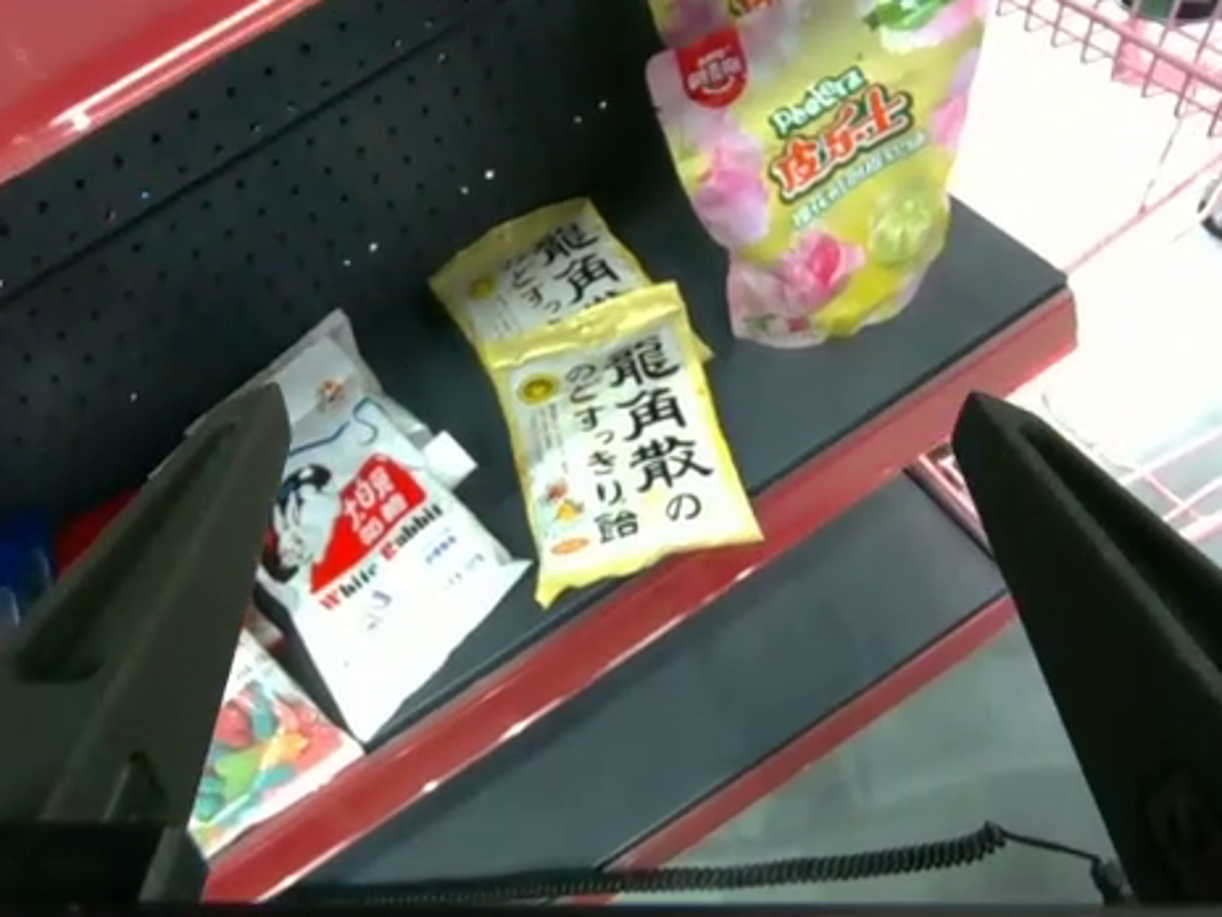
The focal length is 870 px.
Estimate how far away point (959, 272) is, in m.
0.55
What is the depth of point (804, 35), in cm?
43.1
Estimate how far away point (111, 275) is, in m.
0.53
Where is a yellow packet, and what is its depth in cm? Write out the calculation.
Location: (636, 499)
Edge pixels: (520, 469), (711, 410)
Size in pixels = √((711 - 520)² + (469 - 410)²) = 200 px
Real size ≈ 11.9 cm
Distance from the camera = focal length · real size / size in pixels = 870 · 11.9 / 200 = 51.8 cm
